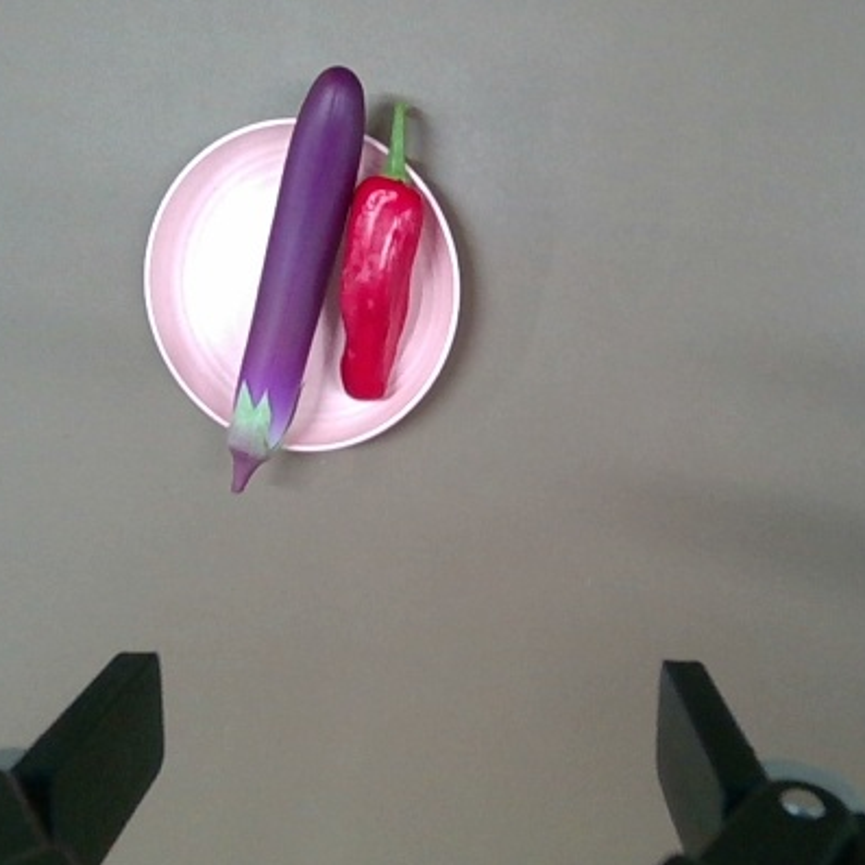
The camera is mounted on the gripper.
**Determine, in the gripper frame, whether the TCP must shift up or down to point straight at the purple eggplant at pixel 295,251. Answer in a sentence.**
To aim directly at the purple eggplant at pixel 295,251, the end effector must shift, in its own frame, up.

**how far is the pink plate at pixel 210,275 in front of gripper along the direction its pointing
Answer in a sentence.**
The forward offset of the pink plate at pixel 210,275 from the gripper's fingertips along the gripper's axis is 0.377 meters.

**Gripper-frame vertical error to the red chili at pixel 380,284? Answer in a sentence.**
In the end effector's frame, the vertical correction needed to align with the red chili at pixel 380,284 is 0.094 meters up.

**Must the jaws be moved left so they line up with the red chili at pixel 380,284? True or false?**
true

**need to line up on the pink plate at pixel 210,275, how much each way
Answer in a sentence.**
For a straight-on approach to the pink plate at pixel 210,275, shift the end effector 0.150 meters to the left and 0.102 meters up.

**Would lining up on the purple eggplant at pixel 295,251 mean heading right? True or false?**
false

